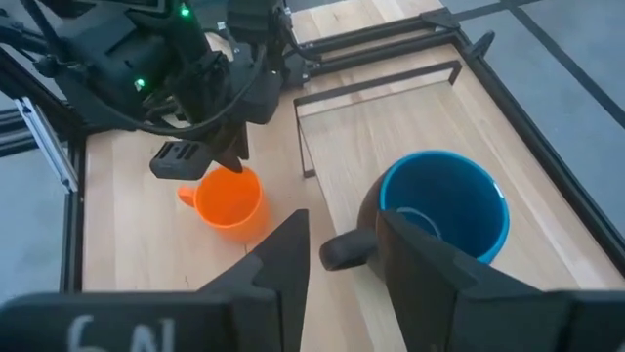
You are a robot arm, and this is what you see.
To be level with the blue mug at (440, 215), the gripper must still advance 147 mm.
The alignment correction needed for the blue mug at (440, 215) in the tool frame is 102 mm right and 71 mm down.
